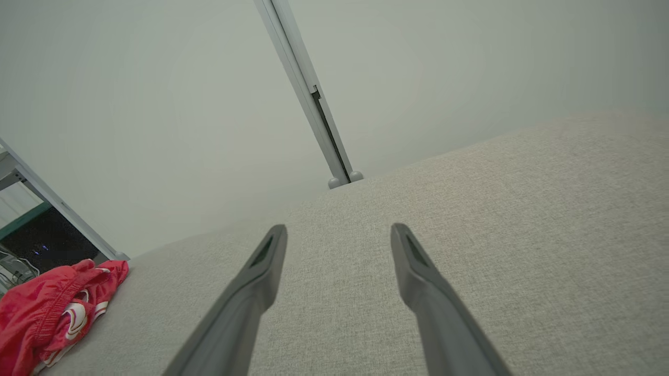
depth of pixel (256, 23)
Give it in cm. 59.6 cm
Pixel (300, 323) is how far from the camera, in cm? 23.5 cm
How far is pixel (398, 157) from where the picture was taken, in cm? 75.0 cm
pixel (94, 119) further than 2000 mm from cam Nope
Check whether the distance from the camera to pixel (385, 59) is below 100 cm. Yep
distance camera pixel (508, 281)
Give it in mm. 197 mm
